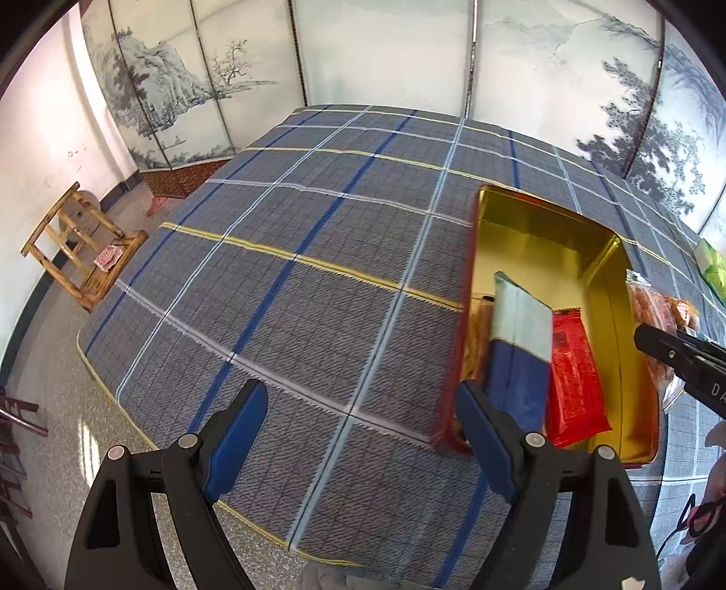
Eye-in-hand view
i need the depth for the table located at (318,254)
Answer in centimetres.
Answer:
25.9
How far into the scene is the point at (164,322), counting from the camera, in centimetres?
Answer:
22.8
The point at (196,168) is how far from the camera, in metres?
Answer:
1.162
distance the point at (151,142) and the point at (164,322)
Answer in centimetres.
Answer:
157.8
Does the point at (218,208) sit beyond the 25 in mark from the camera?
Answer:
Nope
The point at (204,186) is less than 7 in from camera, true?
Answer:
Nope
